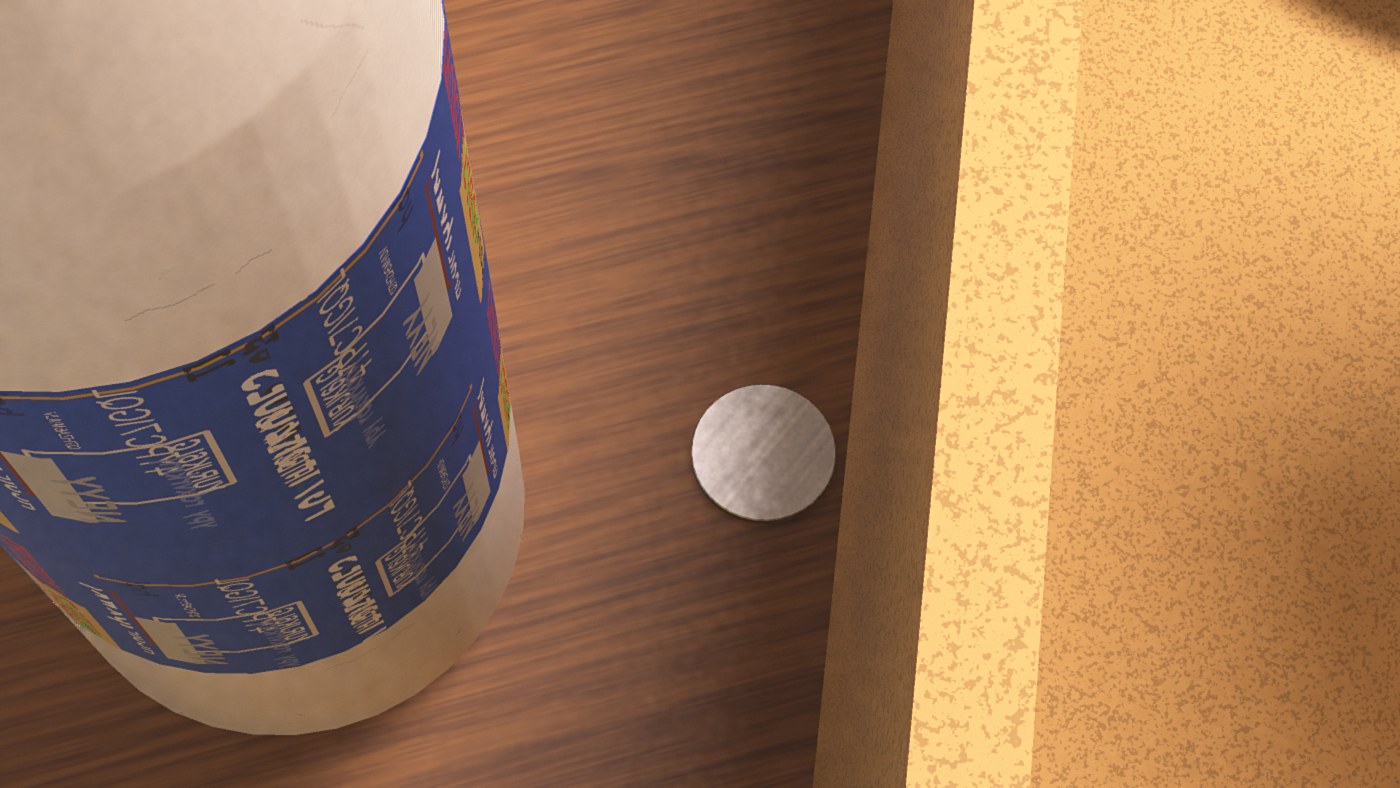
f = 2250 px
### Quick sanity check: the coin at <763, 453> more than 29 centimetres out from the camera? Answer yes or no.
yes

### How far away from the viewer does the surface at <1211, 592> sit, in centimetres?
approx. 36.3 centimetres

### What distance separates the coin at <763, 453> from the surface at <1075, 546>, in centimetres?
approx. 5.3 centimetres

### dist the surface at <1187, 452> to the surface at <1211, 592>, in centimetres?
approx. 2.4 centimetres

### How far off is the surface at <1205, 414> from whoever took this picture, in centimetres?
approx. 37.4 centimetres

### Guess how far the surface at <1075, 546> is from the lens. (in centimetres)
approx. 36.5 centimetres

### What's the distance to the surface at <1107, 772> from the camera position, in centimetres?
approx. 35.2 centimetres

